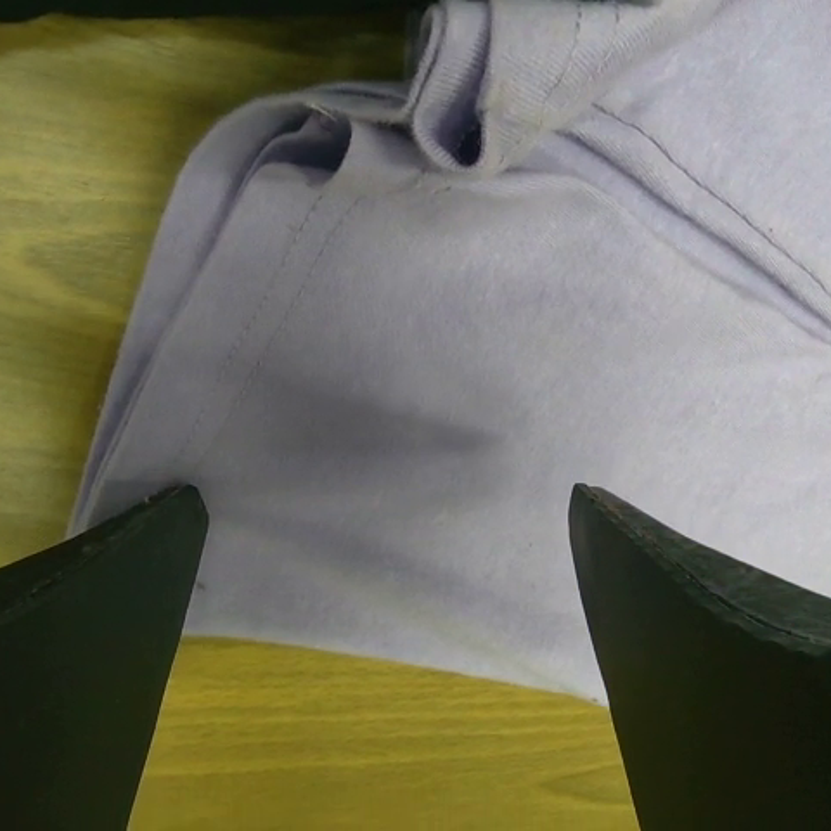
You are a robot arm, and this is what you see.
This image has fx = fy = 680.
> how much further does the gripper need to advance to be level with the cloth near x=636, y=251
5.2 cm.
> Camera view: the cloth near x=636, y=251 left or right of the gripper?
Right.
